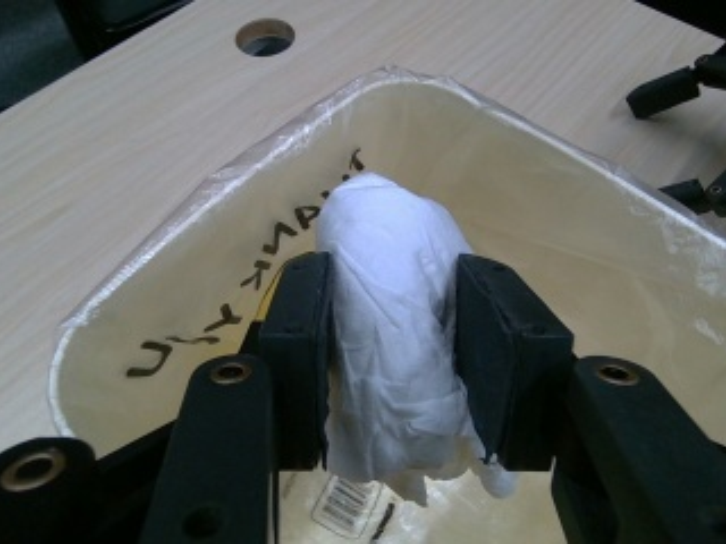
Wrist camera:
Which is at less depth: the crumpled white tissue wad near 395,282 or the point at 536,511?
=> the crumpled white tissue wad near 395,282
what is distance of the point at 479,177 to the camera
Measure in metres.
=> 0.185 metres
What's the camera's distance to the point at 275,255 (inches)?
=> 7.0 inches
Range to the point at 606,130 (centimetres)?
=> 35.9 centimetres
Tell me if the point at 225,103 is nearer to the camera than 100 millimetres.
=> no
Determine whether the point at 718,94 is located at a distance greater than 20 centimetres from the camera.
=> yes
